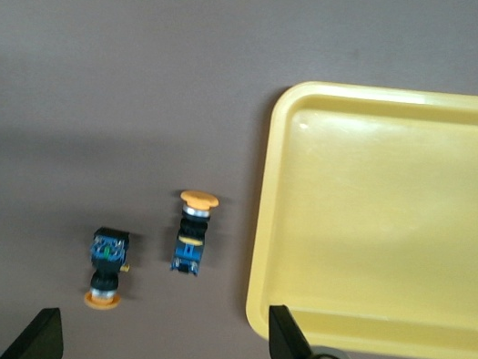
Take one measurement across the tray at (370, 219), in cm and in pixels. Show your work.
Actual size ≈ 26.5 cm
Edge pixels: (360, 350), (384, 88)
Apparent size = √((384 − 360)² + (350 − 88)²) = 263 px
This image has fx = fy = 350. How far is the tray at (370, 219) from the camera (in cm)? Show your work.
Depth = focal length × actual size / apparent size = 350 × 26.5 / 263 = 35.3 cm
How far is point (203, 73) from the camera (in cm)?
35.1
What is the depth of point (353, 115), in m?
0.349
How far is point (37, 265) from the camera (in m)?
0.399
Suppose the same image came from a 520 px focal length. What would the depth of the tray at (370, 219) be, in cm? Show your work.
Depth = focal length × actual size / apparent size = 520 × 26.5 / 263 = 52.4 cm
